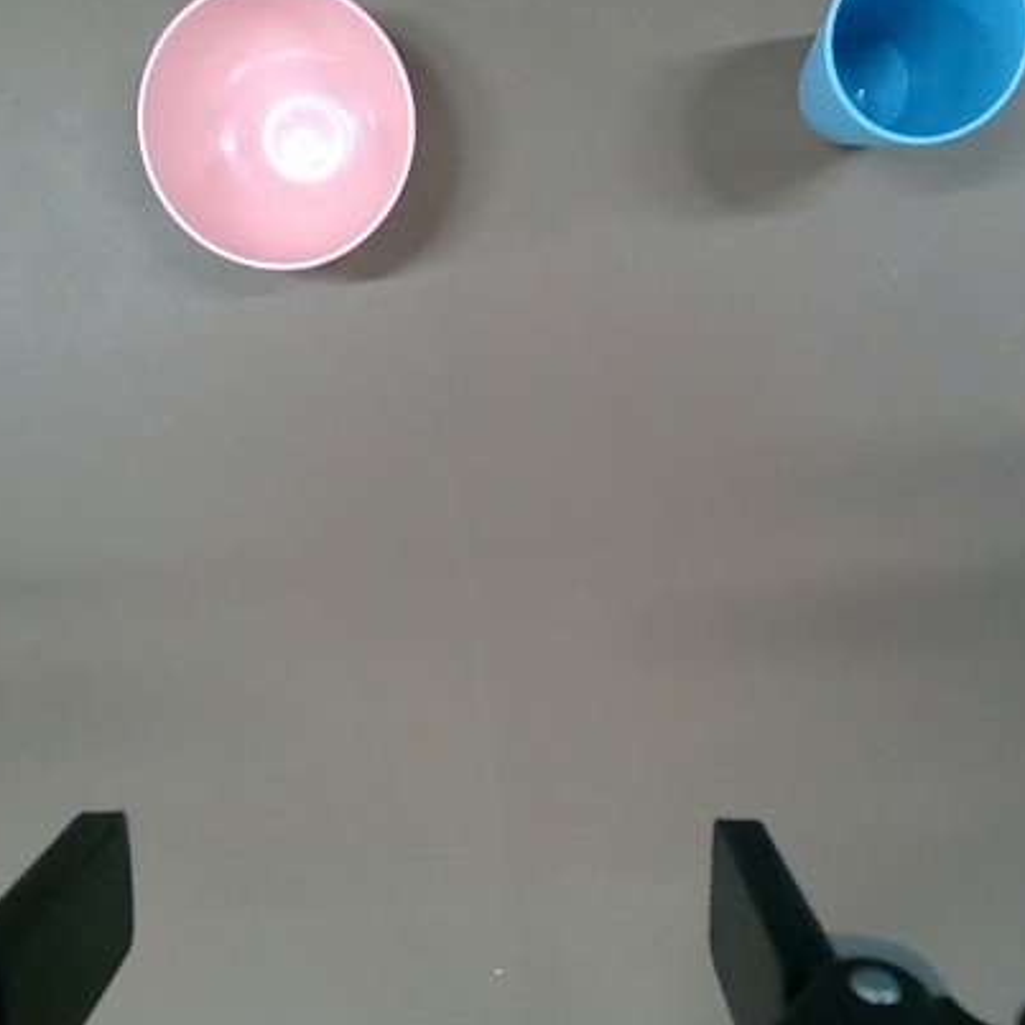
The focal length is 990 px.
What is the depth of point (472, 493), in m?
0.555
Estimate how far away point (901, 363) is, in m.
0.524
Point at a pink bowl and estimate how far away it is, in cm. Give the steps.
Pixel: (276, 108)
Opposite edges: (138, 122), (414, 122)
Span in the image = 414 - 138 = 276 px
Real span: about 13.5 cm
Depth = focal length * real span / span in the image = 990 * 13.5 / 276 = 48.4 cm
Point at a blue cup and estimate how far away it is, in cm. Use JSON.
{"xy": [924, 49], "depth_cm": 47.3}
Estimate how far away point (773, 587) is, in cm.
55.2
